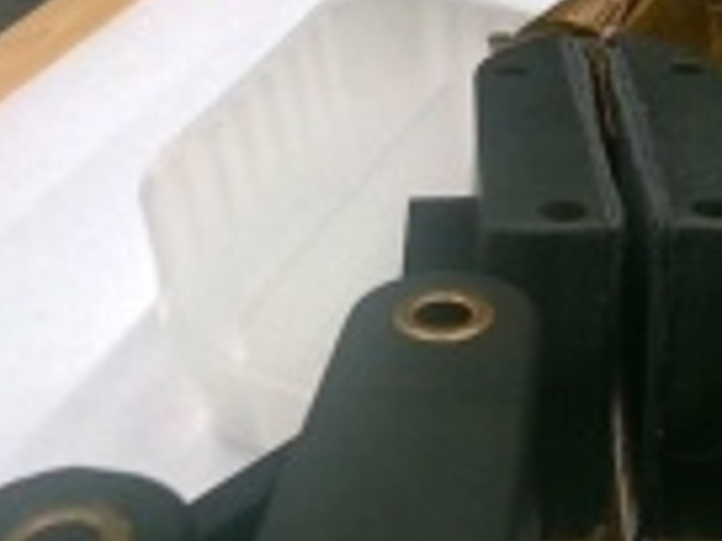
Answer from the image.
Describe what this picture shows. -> A blurry wrist-camera view of dark gripper parts on the right and bottom, with a translucent whitish plastic container lying on a white surface behind them.
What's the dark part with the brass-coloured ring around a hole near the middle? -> It looks like a link of the robot's gripper, with a metal bushing at its pivot.
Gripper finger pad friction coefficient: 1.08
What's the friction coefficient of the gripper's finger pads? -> It's 1.08.
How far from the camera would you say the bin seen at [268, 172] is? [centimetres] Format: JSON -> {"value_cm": 37.3}
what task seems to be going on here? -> Can't say for sure, but the gripper is close to a translucent container, so it may be picking something up or placing something there.
